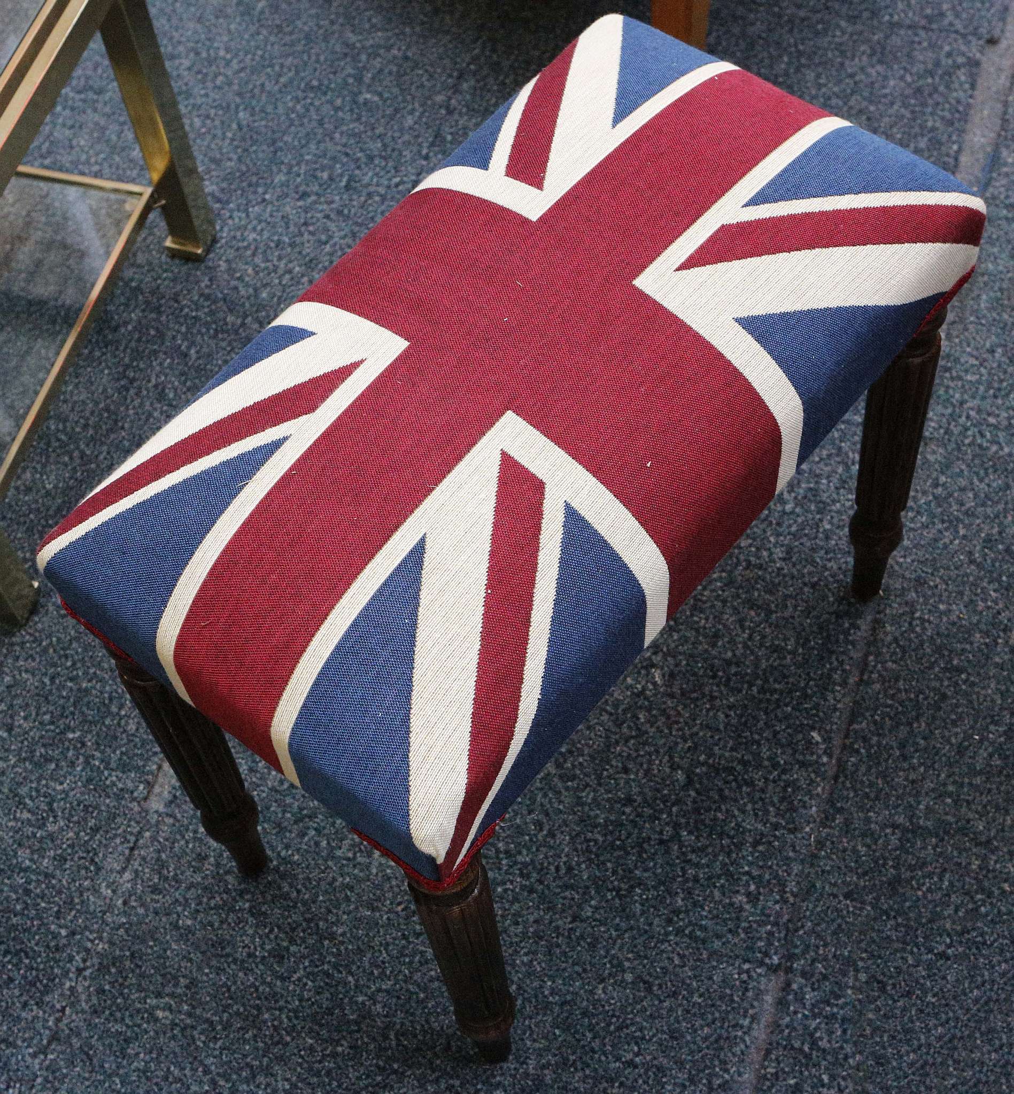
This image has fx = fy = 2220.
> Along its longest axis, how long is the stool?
1.8 ft
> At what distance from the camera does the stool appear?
4.2 ft
